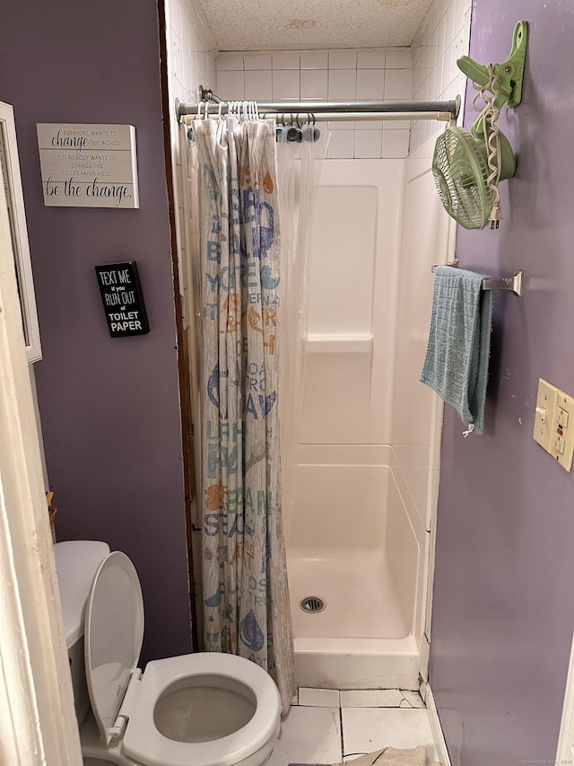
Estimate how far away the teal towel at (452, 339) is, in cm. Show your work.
Opposite edges: (481, 273), (468, 430)
Physical size: about 36.3 cm
Size in pixels = sqrt((481 - 468)^2 + (430 - 273)^2) = 158 px
Focal length: about 560 px
Distance = focal length * physical size / size in pixels = 560 * 36.3 / 158 = 128.7 cm
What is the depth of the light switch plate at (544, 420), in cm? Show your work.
Opposite edges: (548, 382), (542, 448)
Physical size: about 11.6 cm
Size in pixels = sqrt((548 - 542)^2 + (448 - 382)^2) = 66 px
Distance = focal length * physical size / size in pixels = 560 * 11.6 / 66 = 98.4 cm
